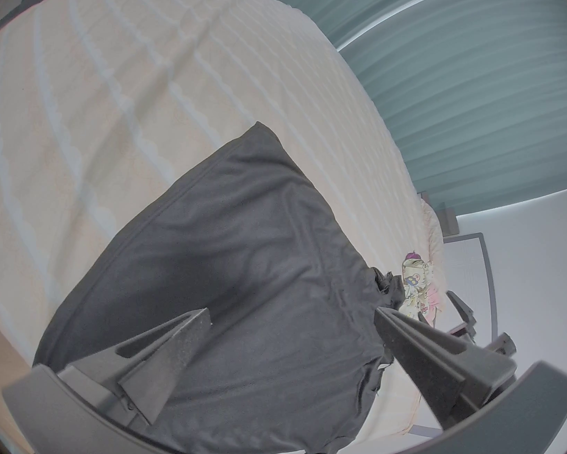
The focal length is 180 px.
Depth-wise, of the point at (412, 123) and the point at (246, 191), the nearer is the point at (246, 191).
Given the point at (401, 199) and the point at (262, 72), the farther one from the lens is the point at (401, 199).
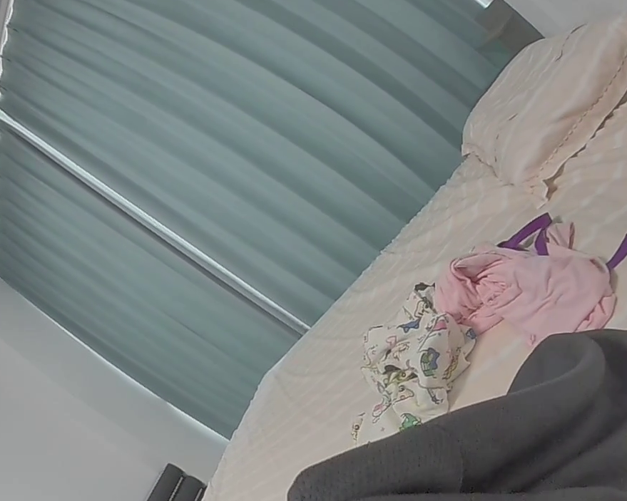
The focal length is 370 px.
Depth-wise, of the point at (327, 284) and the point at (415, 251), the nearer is the point at (415, 251).
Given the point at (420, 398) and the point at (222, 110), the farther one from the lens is the point at (222, 110).
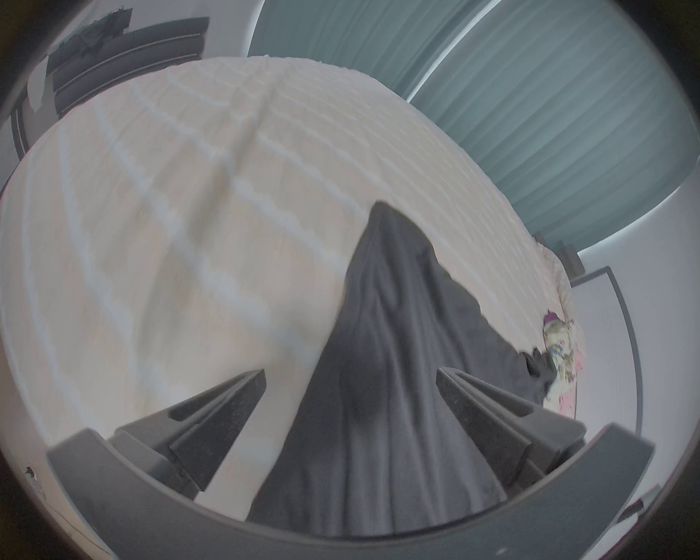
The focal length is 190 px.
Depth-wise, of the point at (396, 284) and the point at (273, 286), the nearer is the point at (273, 286).
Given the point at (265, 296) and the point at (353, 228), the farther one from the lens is the point at (353, 228).
